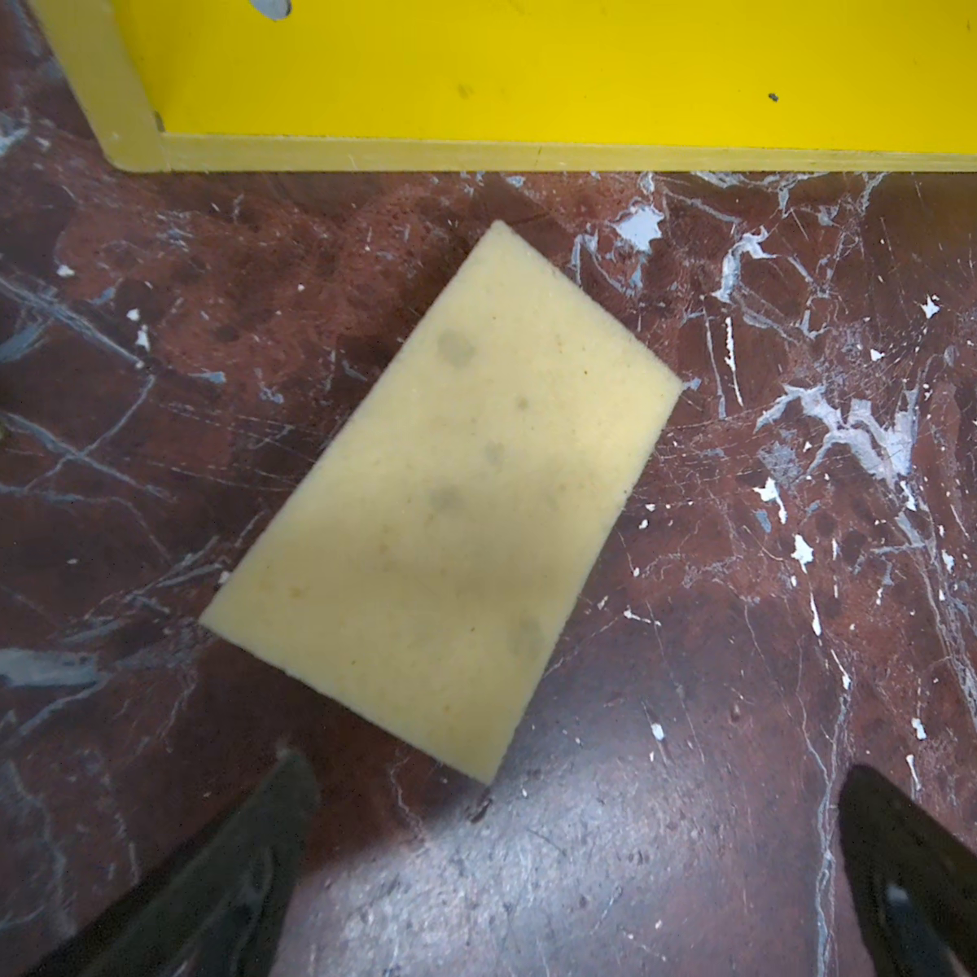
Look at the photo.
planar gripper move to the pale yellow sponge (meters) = left 0.03, up 0.03
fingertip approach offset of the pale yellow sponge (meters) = 0.06
